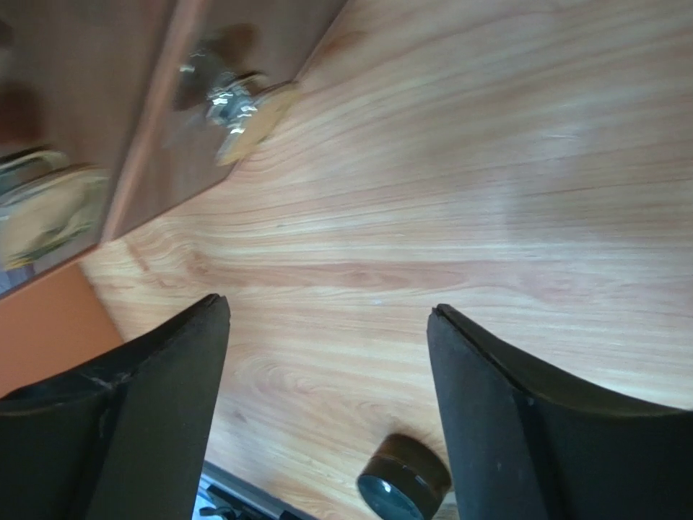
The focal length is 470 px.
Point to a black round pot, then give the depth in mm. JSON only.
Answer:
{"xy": [403, 487], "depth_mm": 248}

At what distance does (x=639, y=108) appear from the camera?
126mm

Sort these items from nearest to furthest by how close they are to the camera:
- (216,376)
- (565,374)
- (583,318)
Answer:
(565,374), (216,376), (583,318)

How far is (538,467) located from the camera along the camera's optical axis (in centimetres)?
7.1

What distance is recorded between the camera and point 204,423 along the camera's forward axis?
0.125 m

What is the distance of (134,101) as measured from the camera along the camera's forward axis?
0.118 meters

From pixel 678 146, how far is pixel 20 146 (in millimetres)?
164

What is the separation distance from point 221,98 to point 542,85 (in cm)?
9.9

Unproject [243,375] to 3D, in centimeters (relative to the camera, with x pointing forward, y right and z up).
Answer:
(36.6, -8.2, -9.1)

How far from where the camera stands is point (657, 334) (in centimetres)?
15.5

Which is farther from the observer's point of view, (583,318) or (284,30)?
(583,318)

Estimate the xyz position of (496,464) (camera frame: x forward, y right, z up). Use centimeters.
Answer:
(8.9, 2.8, -3.9)

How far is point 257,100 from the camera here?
0.159m

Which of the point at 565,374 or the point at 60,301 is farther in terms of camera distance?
the point at 60,301

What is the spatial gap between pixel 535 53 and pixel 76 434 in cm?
14.2

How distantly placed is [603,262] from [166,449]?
0.139 m

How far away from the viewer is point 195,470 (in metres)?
0.119

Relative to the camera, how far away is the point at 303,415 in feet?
1.115
